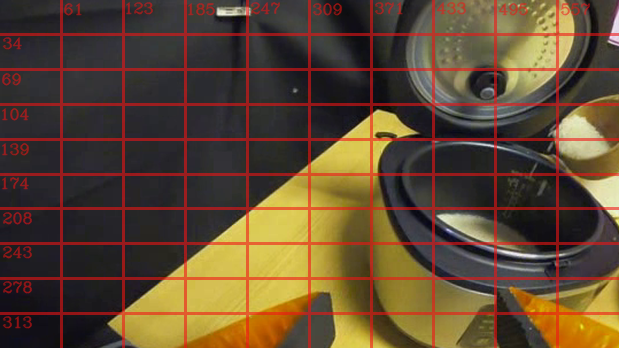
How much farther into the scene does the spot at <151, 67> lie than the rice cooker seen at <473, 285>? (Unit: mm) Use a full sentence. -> Behind the rice cooker seen at <473, 285>, at a greater camera distance, sits the spot at <151, 67>, by 498 mm.
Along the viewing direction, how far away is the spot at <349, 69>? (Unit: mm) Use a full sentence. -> In camera coordinates, the spot at <349, 69> has a depth of 864 mm.
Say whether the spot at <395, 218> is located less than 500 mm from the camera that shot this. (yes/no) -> Yes
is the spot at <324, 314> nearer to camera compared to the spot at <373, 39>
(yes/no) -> Yes
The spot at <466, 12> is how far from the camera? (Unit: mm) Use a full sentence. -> Measured from the camera, the spot at <466, 12> is 293 mm away.
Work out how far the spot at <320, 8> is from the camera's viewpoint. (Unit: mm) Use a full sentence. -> Looking through the camera, the spot at <320, 8> is about 822 mm away.
